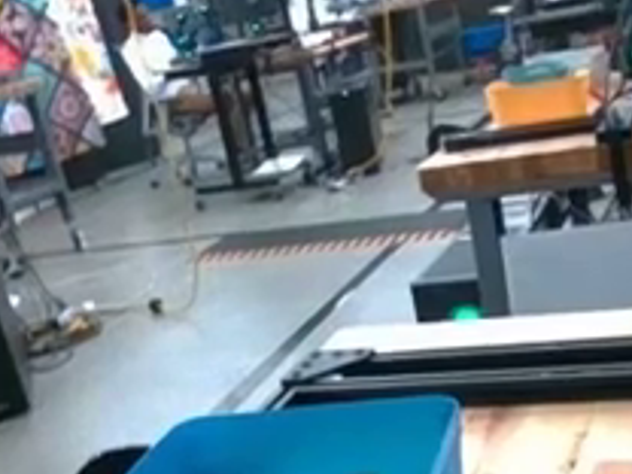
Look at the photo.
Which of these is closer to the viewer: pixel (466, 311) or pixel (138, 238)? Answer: Pixel (466, 311) is nearer the lens.
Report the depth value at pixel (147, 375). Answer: That's 3.68 m.
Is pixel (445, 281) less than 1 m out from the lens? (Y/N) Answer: N.
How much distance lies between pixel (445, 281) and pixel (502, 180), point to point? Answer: About 0.54 m.
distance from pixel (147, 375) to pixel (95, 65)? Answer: Roughly 2.57 m.
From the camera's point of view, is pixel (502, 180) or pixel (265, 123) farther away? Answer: Pixel (265, 123) is further away.
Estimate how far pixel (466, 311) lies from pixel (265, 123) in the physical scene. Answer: Estimated: 3.87 m.
